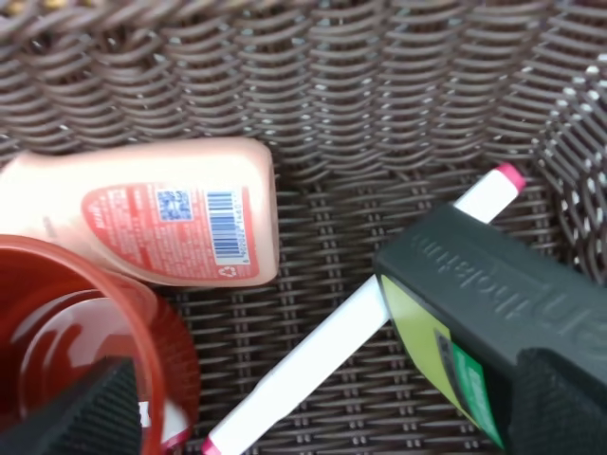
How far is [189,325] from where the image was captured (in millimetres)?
231

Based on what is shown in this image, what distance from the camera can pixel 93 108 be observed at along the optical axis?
0.19m

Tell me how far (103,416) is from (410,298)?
0.10 m

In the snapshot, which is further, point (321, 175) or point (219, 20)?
point (321, 175)

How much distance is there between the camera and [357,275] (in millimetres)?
234

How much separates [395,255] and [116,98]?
10.4 centimetres

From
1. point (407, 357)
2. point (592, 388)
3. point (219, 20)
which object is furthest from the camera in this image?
point (407, 357)

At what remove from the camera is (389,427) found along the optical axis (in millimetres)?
222

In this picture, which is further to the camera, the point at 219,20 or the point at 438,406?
the point at 438,406

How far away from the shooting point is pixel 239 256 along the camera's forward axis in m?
0.21

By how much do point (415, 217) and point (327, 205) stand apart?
0.04 meters

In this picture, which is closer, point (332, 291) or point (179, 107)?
point (179, 107)

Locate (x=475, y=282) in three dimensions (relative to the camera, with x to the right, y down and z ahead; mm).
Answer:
(49, 16, 162)

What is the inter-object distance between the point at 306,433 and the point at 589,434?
14.7 cm

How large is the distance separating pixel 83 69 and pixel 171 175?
0.144ft

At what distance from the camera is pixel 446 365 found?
0.579ft

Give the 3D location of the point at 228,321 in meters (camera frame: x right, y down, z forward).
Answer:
(-0.030, 0.039, 0.232)

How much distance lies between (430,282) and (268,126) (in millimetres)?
84

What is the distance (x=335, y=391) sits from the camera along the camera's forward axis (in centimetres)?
22.5

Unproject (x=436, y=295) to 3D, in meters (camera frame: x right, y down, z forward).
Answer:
(0.038, 0.020, 0.164)

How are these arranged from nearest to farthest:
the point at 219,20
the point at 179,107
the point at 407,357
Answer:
the point at 219,20, the point at 179,107, the point at 407,357

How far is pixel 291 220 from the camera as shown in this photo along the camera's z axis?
0.785 ft

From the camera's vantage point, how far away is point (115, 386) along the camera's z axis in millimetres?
103
